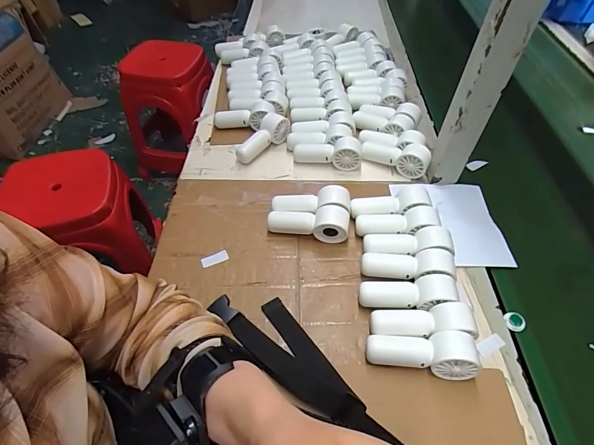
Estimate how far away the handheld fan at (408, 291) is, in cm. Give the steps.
Edges: (358, 300), (457, 289)
True size ≈ 11.7 cm
Apparent size = sqrt((457 - 358)^2 + (300 - 289)^2) = 100 px
Focal length ≈ 350 px
Distance = focal length * true size / apparent size = 350 * 11.7 / 100 = 40.9 cm
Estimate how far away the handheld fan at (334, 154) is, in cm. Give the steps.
Edges: (293, 153), (361, 153)
True size ≈ 11.2 cm
Apparent size = 361 - 293 = 68 px
Distance = focal length * true size / apparent size = 350 * 11.2 / 68 = 57.6 cm
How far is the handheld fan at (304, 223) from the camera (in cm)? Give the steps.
Edges: (267, 218), (349, 225)
True size ≈ 11.3 cm
Apparent size = sqrt((349 - 267)^2 + (225 - 218)^2) = 82 px
Distance = focal length * true size / apparent size = 350 * 11.3 / 82 = 48.2 cm
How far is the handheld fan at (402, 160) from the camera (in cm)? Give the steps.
Edges: (362, 159), (430, 160)
True size ≈ 11.2 cm
Apparent size = sqrt((430 - 362)^2 + (160 - 159)^2) = 68 px
Distance = focal length * true size / apparent size = 350 * 11.2 / 68 = 57.6 cm
